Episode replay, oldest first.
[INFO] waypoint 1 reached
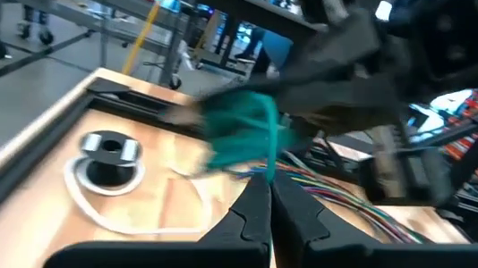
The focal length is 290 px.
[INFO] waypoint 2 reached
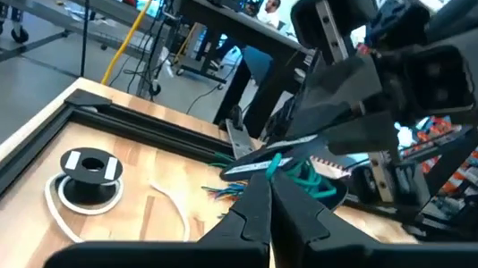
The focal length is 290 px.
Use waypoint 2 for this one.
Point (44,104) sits 1775 millimeters from the camera.
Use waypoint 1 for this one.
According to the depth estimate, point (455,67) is 168 millimeters from the camera.
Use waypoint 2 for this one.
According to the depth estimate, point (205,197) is 436 millimeters from the camera.
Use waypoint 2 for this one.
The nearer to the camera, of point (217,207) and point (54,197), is point (54,197).
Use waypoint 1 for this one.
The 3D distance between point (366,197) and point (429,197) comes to 47 millimeters.
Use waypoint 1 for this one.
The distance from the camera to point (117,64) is 2583 millimeters.
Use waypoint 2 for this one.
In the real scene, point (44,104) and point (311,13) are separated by 1991 millimeters, point to point.
